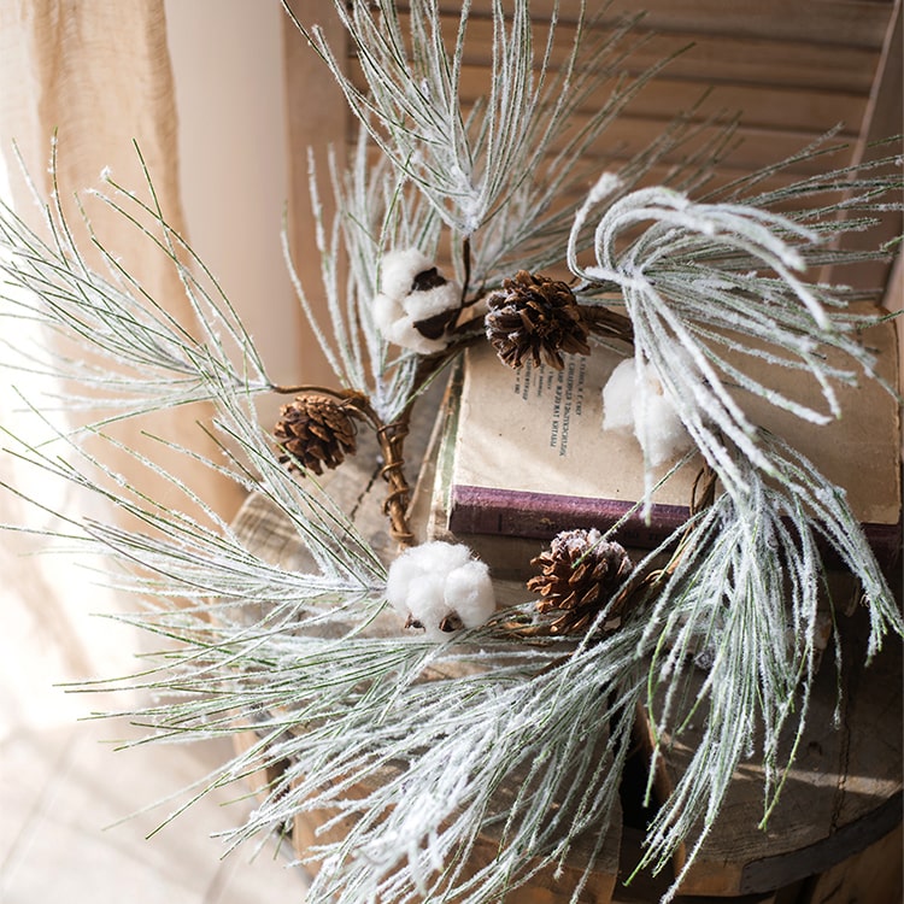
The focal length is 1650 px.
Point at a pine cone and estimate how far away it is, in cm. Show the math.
Location: (535, 321)
Edge pixels: (487, 303), (590, 347)
Span in the image = √((590 - 487)² + (347 - 303)²) = 112 px
Actual span ≈ 5.3 cm
Depth = focal length × actual span / span in the image = 1650 × 5.3 / 112 = 78.1 cm
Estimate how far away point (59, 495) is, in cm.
102.2
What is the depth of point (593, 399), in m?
0.854
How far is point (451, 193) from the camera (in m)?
0.816
